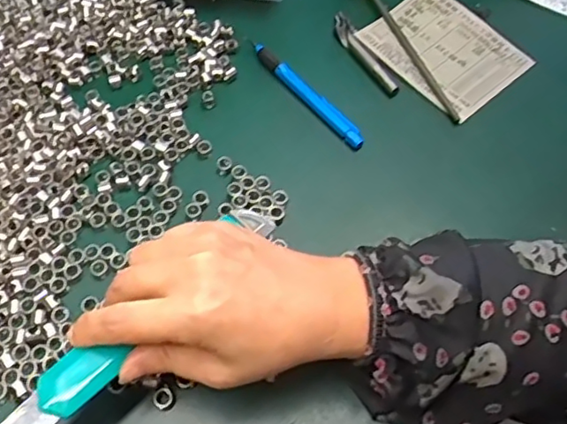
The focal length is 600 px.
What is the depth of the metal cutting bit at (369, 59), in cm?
46.6
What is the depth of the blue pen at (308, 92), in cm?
44.5
